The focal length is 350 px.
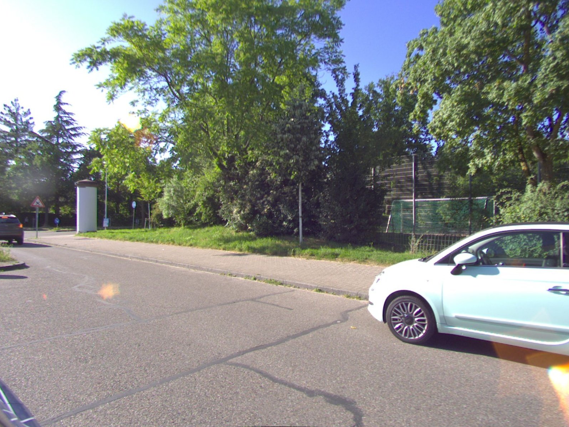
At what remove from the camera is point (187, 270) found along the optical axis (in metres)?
10.9

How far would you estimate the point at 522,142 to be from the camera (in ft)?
29.6

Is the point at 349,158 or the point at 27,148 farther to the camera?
the point at 27,148

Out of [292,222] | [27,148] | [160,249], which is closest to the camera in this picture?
[292,222]

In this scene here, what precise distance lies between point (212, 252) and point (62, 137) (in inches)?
2216

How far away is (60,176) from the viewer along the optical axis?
4694 centimetres

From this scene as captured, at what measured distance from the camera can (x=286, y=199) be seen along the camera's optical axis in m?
15.4

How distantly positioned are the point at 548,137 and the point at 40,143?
211 feet

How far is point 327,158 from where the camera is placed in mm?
14696

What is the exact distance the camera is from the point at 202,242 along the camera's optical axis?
1750cm

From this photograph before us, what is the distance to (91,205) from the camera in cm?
2749

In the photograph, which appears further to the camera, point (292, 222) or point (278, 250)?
point (292, 222)

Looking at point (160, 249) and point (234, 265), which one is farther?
point (160, 249)

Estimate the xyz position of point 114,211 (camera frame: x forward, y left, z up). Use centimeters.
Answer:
(5916, 2854, 35)

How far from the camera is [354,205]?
13147mm

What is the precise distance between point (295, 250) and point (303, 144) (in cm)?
369

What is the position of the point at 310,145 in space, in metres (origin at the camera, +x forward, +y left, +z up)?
(15.02, -1.11, 2.79)

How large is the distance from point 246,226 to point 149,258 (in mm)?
4822

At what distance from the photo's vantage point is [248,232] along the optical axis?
56.8 feet

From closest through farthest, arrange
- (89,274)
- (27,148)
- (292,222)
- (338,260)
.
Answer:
(89,274)
(338,260)
(292,222)
(27,148)

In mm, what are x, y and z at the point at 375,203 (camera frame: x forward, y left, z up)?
(13185, -3375, 348)

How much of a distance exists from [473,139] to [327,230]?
5764mm

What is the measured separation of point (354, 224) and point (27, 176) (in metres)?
46.3
